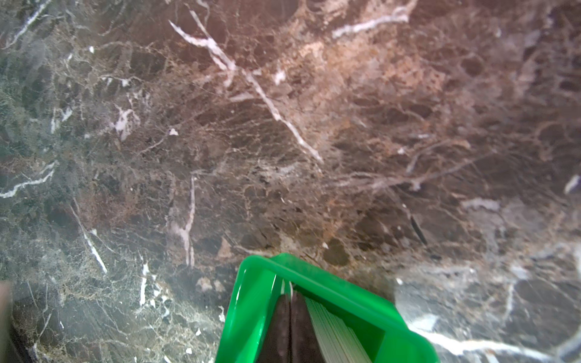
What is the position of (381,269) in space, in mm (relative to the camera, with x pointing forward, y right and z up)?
(123, 56, -46)

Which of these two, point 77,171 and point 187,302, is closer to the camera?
point 187,302

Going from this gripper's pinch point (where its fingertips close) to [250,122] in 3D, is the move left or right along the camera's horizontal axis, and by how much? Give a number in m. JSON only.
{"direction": "left", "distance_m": 0.027}

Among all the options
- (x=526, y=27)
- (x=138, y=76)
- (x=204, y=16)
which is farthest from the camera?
(x=138, y=76)

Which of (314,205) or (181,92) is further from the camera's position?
(181,92)

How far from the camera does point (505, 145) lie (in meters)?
0.102

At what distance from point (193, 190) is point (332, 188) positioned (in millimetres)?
113

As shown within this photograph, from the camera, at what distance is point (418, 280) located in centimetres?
11.7

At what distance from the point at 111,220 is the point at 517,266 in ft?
1.019

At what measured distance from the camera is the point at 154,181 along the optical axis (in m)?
0.182

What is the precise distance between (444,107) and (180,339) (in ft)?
0.830

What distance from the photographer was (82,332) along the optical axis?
22.5 cm

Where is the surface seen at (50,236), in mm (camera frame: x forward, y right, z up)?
(239, -281, -52)

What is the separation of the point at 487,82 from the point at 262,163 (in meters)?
0.133

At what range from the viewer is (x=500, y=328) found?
105mm

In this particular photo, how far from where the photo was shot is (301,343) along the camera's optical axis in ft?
0.208

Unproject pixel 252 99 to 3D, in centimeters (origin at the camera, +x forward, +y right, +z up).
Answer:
(14.8, -2.6, 6.0)

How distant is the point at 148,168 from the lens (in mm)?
184

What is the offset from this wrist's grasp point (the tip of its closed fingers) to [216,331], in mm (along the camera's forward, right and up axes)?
(70, -58, -58)

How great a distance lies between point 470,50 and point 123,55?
267 mm

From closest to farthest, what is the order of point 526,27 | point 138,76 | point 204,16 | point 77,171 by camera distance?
point 526,27
point 204,16
point 138,76
point 77,171

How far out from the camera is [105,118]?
202mm

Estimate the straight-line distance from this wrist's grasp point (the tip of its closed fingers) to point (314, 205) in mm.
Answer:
60

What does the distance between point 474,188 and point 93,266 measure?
332mm

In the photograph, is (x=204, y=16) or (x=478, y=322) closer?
(x=478, y=322)

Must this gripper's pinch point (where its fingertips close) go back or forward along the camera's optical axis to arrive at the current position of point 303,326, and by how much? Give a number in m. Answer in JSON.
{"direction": "back", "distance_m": 0.024}

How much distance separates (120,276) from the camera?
7.91 inches
